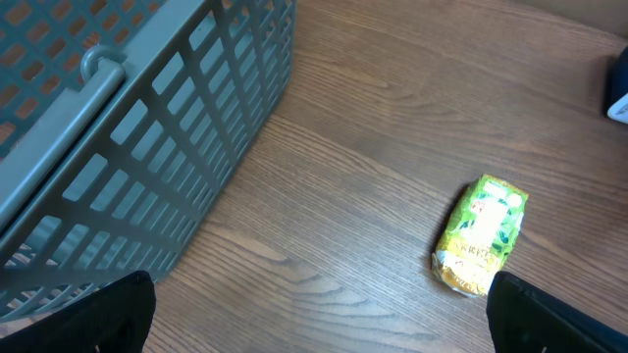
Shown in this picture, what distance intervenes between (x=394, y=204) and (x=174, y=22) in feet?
1.03

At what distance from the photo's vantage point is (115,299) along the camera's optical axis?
0.08m

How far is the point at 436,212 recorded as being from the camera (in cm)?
39.5

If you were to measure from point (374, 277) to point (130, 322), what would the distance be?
316mm

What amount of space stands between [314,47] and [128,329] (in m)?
0.47

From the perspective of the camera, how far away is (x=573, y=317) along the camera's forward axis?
65 mm

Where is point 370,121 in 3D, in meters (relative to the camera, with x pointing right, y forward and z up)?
(0.075, 0.439, 0.078)

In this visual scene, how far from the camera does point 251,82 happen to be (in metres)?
0.29

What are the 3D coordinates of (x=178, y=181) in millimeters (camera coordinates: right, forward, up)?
(-111, 256, -4)

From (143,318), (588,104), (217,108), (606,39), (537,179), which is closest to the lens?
(143,318)

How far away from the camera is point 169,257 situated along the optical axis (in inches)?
12.88

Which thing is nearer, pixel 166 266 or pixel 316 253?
pixel 166 266

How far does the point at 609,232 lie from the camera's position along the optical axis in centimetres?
38.7

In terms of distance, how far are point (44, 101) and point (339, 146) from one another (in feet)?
1.07

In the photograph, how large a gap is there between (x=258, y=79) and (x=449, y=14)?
37.7 centimetres

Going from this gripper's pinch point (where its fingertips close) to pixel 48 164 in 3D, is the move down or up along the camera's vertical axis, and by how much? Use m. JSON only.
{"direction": "up", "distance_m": 0.039}

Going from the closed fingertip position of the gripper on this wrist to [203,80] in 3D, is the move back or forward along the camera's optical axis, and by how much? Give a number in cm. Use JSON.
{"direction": "forward", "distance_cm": 12.2}

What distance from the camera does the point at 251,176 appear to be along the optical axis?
1.344 feet

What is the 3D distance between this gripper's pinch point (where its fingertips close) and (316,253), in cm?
28.7

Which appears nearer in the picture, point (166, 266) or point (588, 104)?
point (166, 266)

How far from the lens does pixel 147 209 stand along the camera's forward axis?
0.765 ft

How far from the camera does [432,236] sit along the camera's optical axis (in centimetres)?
38.4

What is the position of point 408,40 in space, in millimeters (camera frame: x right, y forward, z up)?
(144, 491, 212)

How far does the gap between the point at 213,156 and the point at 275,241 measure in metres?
0.14

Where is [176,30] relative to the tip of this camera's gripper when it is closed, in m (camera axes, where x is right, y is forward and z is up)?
(-0.069, 0.063, 0.107)

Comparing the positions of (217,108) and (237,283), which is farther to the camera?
(237,283)

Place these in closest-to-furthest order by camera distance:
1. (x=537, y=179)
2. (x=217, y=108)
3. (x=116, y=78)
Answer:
(x=116, y=78) < (x=217, y=108) < (x=537, y=179)
